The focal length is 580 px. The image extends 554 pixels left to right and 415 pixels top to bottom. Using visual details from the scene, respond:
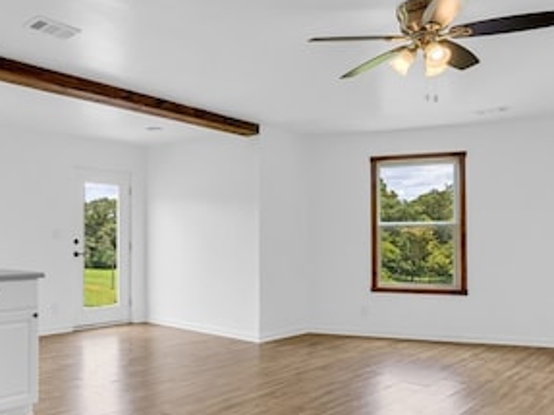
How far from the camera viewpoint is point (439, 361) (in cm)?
574

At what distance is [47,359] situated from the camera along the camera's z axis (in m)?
5.14

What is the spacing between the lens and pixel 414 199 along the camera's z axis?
7.22m

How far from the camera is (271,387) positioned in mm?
4556

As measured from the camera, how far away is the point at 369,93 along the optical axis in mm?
5274

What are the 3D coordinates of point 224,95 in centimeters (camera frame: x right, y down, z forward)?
(-48, -98, 512)

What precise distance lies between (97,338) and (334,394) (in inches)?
121

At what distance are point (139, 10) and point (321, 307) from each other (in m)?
5.03

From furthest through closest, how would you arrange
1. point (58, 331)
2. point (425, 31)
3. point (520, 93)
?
1. point (58, 331)
2. point (520, 93)
3. point (425, 31)

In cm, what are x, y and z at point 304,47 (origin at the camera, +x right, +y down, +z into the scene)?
(15, -103, 387)

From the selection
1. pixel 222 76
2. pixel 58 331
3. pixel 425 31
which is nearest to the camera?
pixel 425 31

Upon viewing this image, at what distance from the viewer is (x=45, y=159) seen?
256 inches

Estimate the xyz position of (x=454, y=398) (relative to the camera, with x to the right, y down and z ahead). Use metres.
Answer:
(1.23, 1.38, 4.43)

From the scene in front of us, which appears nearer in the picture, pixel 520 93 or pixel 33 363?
pixel 33 363

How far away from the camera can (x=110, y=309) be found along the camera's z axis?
23.9ft

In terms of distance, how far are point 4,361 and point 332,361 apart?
320 cm

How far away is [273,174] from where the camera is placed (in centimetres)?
678

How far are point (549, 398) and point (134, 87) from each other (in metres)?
3.91

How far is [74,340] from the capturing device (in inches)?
242

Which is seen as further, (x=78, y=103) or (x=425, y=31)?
(x=78, y=103)

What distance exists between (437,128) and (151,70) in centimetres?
392

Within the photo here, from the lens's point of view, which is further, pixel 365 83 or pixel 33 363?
pixel 365 83

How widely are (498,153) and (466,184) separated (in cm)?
46
